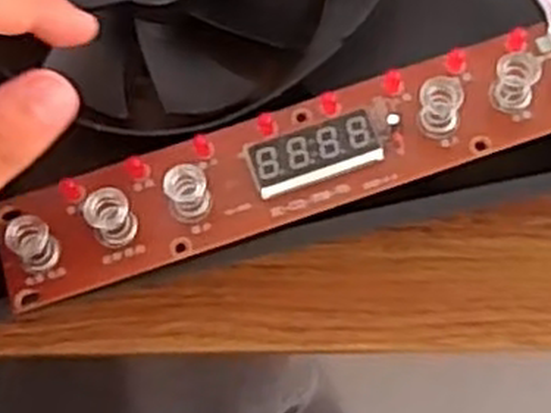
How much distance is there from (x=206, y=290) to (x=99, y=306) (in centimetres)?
4.0

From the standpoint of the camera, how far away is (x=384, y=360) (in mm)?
1232

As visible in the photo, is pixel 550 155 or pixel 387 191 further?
pixel 550 155

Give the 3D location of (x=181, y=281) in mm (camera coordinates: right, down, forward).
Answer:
(-35, 28, 354)

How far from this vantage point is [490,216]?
14.14 inches

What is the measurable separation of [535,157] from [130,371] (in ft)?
0.639

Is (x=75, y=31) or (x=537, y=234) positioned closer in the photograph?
(x=75, y=31)

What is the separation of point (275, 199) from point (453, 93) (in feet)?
0.212

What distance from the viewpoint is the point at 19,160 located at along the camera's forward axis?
26.5 cm

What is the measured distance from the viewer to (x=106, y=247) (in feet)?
0.988

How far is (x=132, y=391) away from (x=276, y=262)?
104mm

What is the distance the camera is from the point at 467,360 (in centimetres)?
122.7

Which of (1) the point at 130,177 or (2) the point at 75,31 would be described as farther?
(1) the point at 130,177

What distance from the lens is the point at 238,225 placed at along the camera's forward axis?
0.300m

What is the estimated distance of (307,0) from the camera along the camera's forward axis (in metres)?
0.349

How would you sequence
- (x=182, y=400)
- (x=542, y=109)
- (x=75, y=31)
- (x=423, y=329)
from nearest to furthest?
1. (x=75, y=31)
2. (x=542, y=109)
3. (x=423, y=329)
4. (x=182, y=400)

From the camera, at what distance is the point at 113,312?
0.352 m

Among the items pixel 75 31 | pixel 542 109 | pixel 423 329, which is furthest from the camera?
pixel 423 329

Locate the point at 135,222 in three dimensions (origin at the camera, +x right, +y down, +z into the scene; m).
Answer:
(-0.044, 0.005, 0.302)

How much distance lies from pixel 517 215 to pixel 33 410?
0.227m

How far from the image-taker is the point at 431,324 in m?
0.343

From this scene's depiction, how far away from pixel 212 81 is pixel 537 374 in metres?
0.957

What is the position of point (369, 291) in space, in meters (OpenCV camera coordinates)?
(0.035, 0.031, 0.351)
